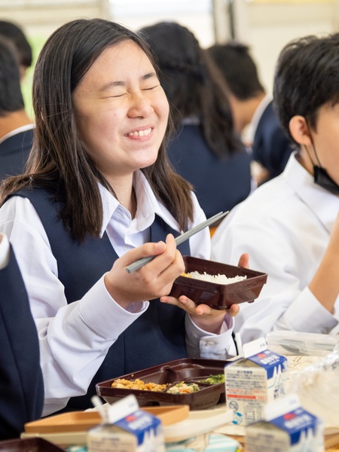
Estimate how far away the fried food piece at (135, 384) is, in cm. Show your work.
Endpoints: (112, 382), (167, 387)
True size ≈ 7.7 cm
Apparent size = sqrt((167 - 112)^2 + (387 - 382)^2) = 55 px
Focal length ≈ 1550 px
Distance = focal length * true size / apparent size = 1550 * 7.7 / 55 = 217.0 cm
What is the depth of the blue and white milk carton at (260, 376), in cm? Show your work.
Endpoints: (256, 339), (256, 421)
True size ≈ 10.8 cm
Apparent size = 421 - 339 = 82 px
Distance = focal length * true size / apparent size = 1550 * 10.8 / 82 = 204.1 cm
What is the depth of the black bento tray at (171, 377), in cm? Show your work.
Endpoints: (96, 385), (224, 391)
True size ≈ 17.8 cm
Apparent size = sqrt((224 - 96)^2 + (391 - 385)^2) = 128 px
Distance = focal length * true size / apparent size = 1550 * 17.8 / 128 = 215.5 cm
